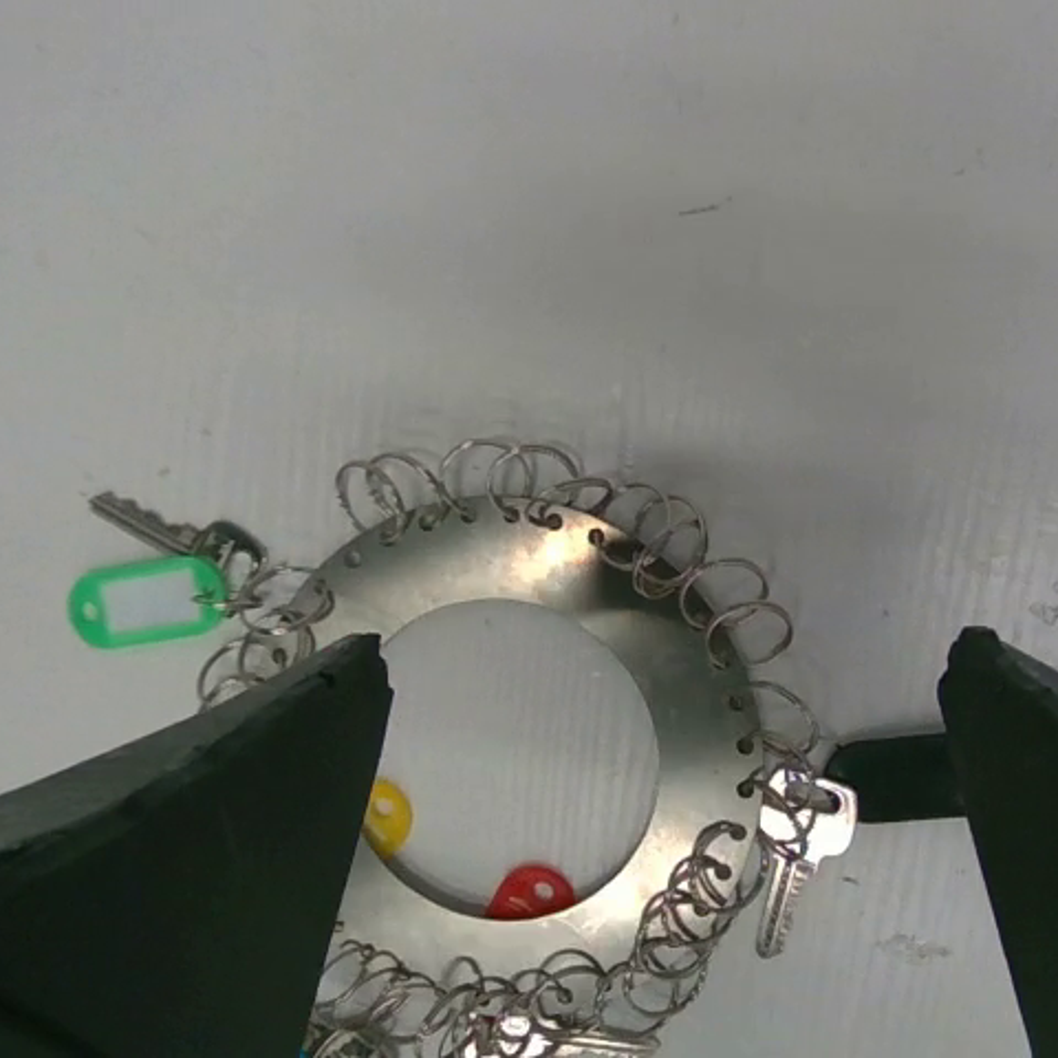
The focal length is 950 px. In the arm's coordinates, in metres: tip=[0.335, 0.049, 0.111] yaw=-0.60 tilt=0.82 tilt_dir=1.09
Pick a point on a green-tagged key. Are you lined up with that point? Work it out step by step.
Green-tagged key: at (142, 600)
Spot straight below the gripper: (714, 581)
Gap right in the image ≈ -0.157 m
Gap up in the image ≈ -0.007 m
Image right, in the arm's axes = (cos(yaw), sin(yaw)) = (cos(-0.60), sin(-0.60)) = (0.825, -0.565)
Image up, in the arm's axes = (-sin(yaw), cos(yaw)) = (0.565, 0.825)
Move = gap right × image right + gap up × image up = -0.157 × (0.825, -0.565) + (-0.007) × (0.565, 0.825) = (-0.133, 0.083) m
Target = tip + move = (0.335, 0.049) + (-0.133, 0.083) = (0.202, 0.132) m
Length of the move = √((-0.133)² + 0.083²) = 0.157 m
Lined up (within 0.02 m)? 0.157 ≥ 0.02, so no
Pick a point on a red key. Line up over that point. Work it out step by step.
Red key: at (536, 891)
Spot straight below the gripper: (714, 581)
Gap right in the image ≈ -0.048 m
Gap up in the image ≈ -0.086 m
Image right, in the arm's axes = (cos(yaw), sin(yaw)) = (cos(-0.60), sin(-0.60)) = (0.825, -0.565)
Image up, in the arm's axes = (-sin(yaw), cos(yaw)) = (0.565, 0.825)
Move = gap right × image right + gap up × image up = -0.048 × (0.825, -0.565) + (-0.086) × (0.565, 0.825) = (-0.088, -0.044) m
Target = tip + move = (0.335, 0.049) + (-0.088, -0.044) = (0.247, 0.005) m
Length of the move = √((-0.088)² + (-0.044)²) = 0.098 m
Lined up before moving (within 0.02 m)? 0.098 ≥ 0.02, so no
